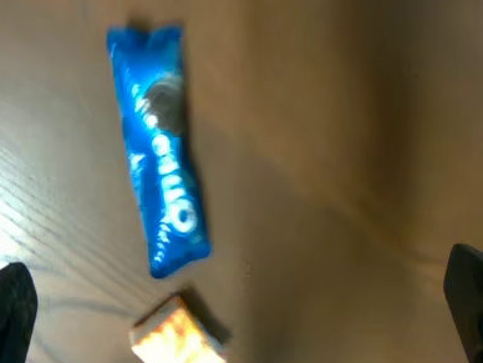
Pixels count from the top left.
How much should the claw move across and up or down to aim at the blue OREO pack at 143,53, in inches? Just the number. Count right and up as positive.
[-2.7, +0.1]
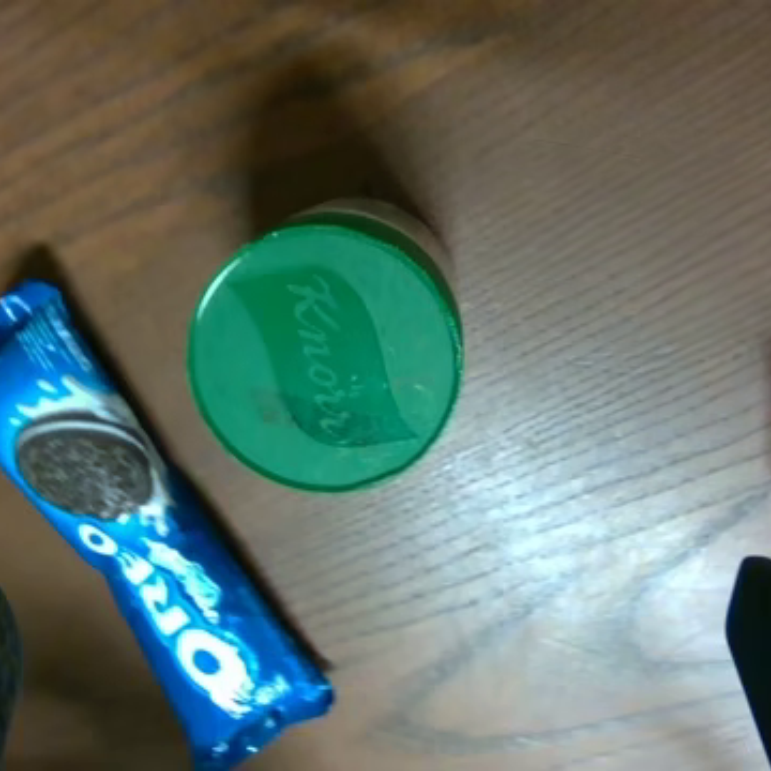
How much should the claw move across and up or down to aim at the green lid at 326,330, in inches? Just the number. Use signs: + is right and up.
[-0.3, +0.6]
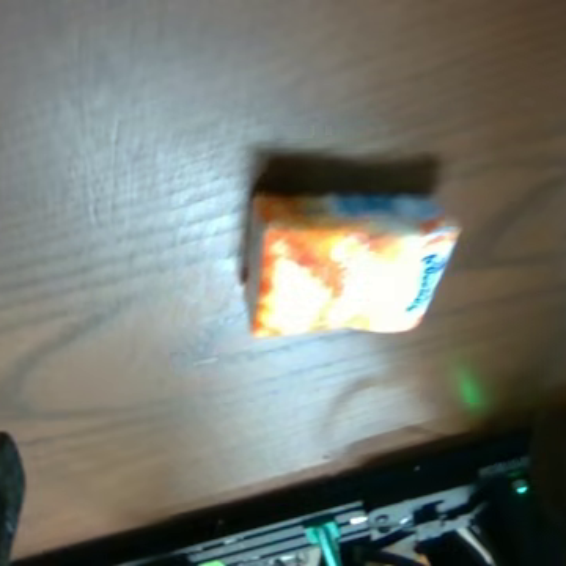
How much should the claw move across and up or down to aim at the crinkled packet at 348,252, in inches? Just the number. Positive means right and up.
[+1.2, +0.1]
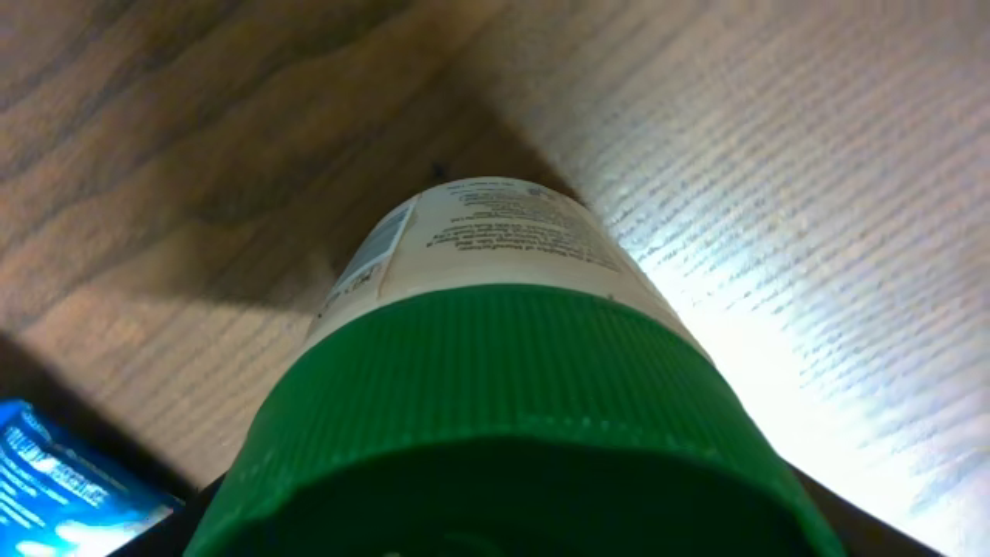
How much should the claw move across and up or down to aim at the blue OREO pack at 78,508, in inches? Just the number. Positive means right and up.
[-3.8, -1.0]
